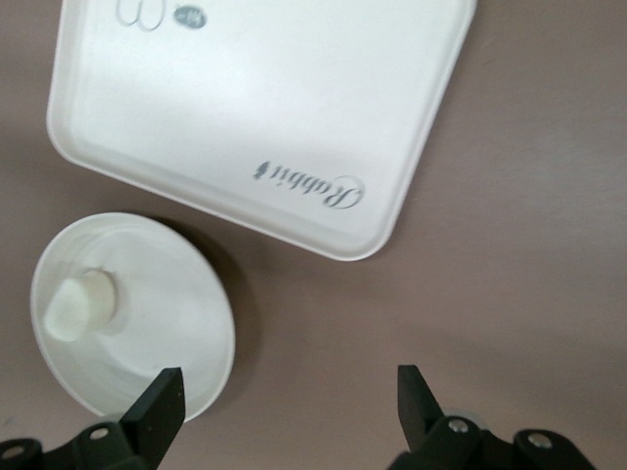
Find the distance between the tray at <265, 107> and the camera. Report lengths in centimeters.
approximately 29.5 cm
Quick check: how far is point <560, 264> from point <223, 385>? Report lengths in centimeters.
approximately 27.9 cm
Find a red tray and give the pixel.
no red tray in view
